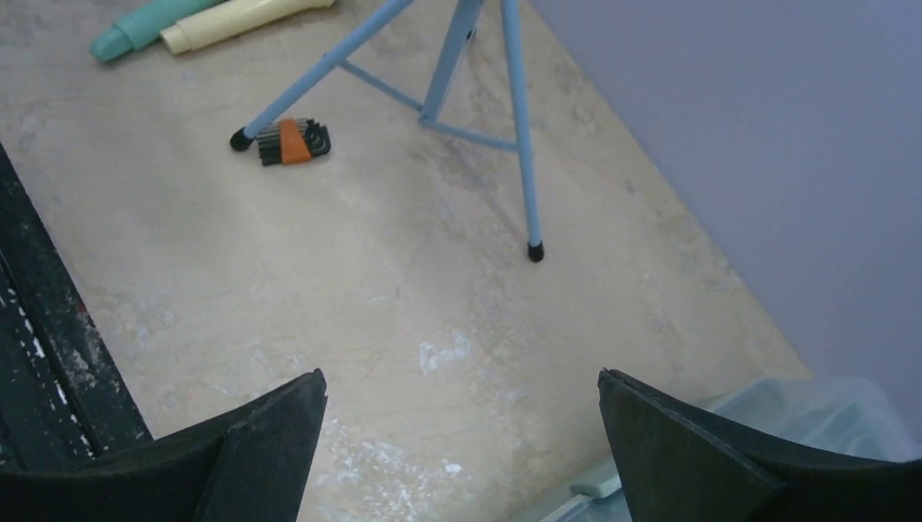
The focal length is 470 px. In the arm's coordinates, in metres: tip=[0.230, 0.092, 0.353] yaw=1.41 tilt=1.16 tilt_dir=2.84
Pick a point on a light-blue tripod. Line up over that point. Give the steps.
Light-blue tripod: at (462, 29)
Going straight down, the gripper lands at: (357, 442)
Offset right in the picture ≈ 0.052 m
Offset up in the picture ≈ 0.356 m
Picture right, in the arm's axes = (cos(yaw), sin(yaw)) = (cos(1.41), sin(1.41)) = (0.160, 0.987)
Picture up, in the arm's axes = (-sin(yaw), cos(yaw)) = (-0.987, 0.160)
Move = offset right · picture right + offset up · picture up = 0.052 · (0.160, 0.987) + 0.356 · (-0.987, 0.160) = (-0.343, 0.108) m
New position = tip + move = (0.230, 0.092) + (-0.343, 0.108) = (-0.113, 0.200) m
Length of the move = √((-0.343)² + 0.108²) = 0.360 m
Lined up to begin with (within 0.02 m)? 0.360 ≥ 0.02, so no
